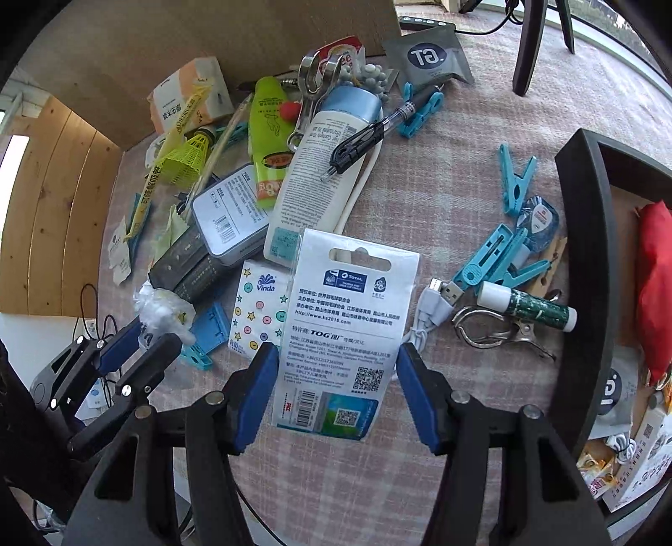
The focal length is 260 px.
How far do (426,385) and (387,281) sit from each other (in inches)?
1.94

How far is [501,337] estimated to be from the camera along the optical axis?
0.137 meters

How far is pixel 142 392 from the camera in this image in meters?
0.102

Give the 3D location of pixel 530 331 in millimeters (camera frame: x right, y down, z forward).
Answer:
(123, 33, 128)

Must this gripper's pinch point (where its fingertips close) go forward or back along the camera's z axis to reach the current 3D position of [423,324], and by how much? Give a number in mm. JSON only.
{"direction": "forward", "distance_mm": 28}

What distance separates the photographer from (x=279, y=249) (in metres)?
0.164

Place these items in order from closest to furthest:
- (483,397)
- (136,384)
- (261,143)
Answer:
(136,384) < (483,397) < (261,143)

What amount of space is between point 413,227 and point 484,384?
123mm

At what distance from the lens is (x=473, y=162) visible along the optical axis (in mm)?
159

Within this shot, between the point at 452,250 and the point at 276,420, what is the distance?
15.2 cm

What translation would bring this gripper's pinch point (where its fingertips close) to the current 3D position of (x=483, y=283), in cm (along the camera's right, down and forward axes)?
(8.4, -3.5, 0.4)

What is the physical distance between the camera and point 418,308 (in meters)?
0.161

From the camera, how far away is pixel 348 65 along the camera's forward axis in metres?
0.163

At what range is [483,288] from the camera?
13.1 centimetres

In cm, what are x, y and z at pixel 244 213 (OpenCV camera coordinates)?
(-6.9, -5.0, 18.2)

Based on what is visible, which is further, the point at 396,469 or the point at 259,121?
the point at 259,121

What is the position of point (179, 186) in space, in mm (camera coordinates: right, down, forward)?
(-183, -109, 246)

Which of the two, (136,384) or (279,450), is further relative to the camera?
(279,450)

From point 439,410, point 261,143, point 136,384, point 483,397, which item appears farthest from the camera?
point 261,143

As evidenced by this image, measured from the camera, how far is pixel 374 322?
0.113 meters

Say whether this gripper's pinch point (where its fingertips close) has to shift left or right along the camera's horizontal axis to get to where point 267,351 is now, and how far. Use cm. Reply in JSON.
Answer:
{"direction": "left", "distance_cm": 3.0}

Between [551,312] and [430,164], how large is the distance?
0.133 meters

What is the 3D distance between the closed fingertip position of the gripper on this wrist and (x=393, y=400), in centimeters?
7.7

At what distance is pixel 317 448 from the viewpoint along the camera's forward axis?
18.7 centimetres

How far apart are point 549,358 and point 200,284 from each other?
0.930 ft

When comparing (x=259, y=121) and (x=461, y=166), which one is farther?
(x=259, y=121)

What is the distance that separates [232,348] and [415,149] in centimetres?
21.1
